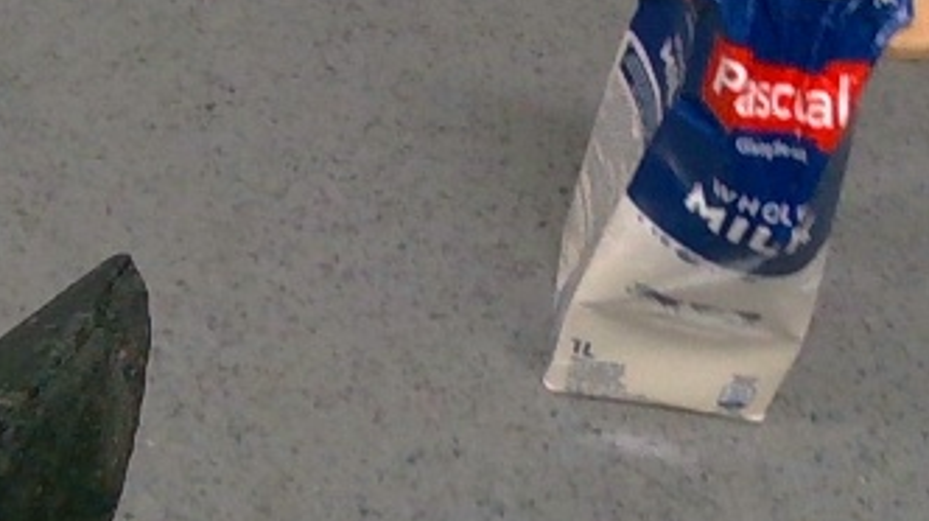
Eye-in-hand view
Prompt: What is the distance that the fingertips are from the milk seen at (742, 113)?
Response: 6.1 inches in a straight line.

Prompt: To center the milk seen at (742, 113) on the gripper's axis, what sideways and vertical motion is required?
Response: It's 1.7 inches right and 2.4 inches down.

